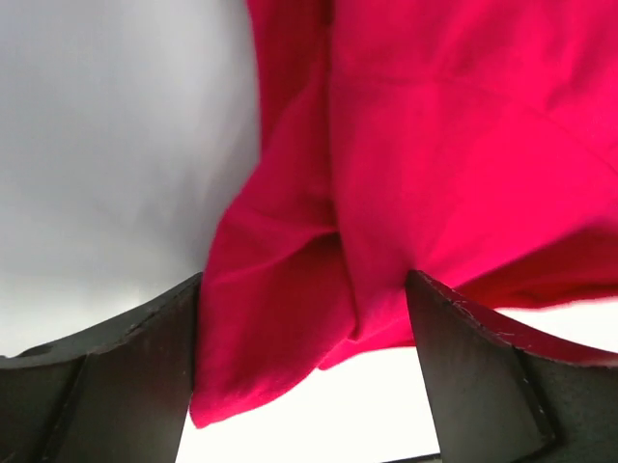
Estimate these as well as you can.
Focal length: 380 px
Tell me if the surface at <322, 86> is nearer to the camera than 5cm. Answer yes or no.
No.
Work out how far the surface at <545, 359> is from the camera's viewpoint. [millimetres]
64mm, roughly.
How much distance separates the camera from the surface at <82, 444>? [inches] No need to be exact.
3in from the camera.
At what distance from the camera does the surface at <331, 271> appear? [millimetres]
Roughly 133mm from the viewpoint.
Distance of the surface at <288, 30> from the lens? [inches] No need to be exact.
I'd say 4in.
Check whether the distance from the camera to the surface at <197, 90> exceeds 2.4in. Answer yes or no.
Yes.
